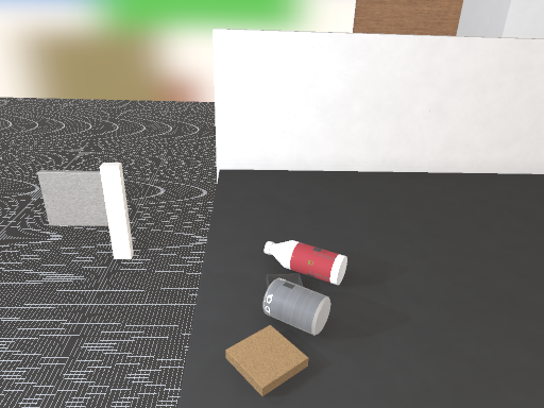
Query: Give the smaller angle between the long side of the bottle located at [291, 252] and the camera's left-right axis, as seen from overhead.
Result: About 28°.
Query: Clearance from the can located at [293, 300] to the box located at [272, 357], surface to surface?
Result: About 2.0 centimetres.
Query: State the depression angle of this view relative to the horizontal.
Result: About 27°.
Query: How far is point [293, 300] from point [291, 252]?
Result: About 17.6 centimetres.
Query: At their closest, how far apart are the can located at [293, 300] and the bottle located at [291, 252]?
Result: About 8.6 centimetres.
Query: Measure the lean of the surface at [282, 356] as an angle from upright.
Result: About 90°.
